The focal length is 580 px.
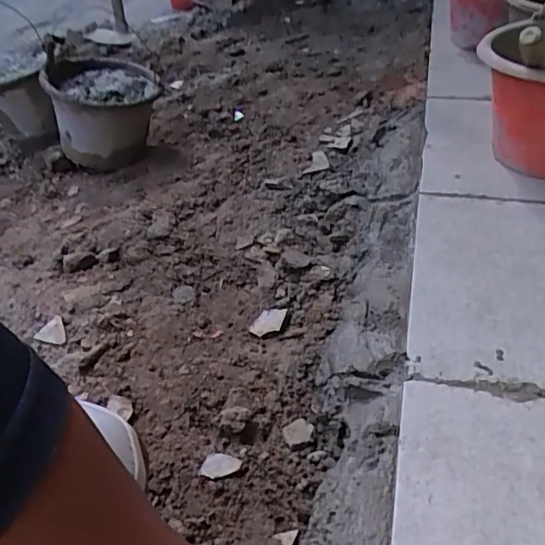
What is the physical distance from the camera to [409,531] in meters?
0.526

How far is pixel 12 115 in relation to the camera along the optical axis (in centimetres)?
147.8

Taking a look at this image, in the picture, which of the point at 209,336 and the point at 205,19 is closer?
the point at 209,336

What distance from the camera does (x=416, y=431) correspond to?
60.8 centimetres

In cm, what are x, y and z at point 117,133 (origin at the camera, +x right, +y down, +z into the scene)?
(-35.3, -31.7, 131.0)

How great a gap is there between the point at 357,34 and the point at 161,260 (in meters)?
1.353

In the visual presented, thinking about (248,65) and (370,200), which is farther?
(248,65)

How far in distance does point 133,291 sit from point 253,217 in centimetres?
27.6

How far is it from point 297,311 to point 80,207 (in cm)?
64.0

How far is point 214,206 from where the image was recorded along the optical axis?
3.942 feet

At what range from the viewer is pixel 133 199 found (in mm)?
1247

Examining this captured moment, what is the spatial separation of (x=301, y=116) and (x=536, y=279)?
29.61 inches

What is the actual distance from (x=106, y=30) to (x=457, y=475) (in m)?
2.320

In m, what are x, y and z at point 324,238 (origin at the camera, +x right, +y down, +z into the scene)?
(0.092, -0.060, 1.015)

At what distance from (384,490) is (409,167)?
2.141 ft

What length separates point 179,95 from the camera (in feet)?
5.668

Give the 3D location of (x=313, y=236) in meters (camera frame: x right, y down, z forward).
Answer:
(0.073, -0.063, 1.023)

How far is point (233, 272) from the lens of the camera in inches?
39.29

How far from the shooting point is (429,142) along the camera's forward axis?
1130 millimetres

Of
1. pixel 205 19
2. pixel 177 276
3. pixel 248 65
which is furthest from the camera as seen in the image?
pixel 205 19

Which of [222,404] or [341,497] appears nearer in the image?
[341,497]

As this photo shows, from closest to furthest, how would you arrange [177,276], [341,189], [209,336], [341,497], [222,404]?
[341,497] < [222,404] < [209,336] < [177,276] < [341,189]

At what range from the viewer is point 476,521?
528 mm
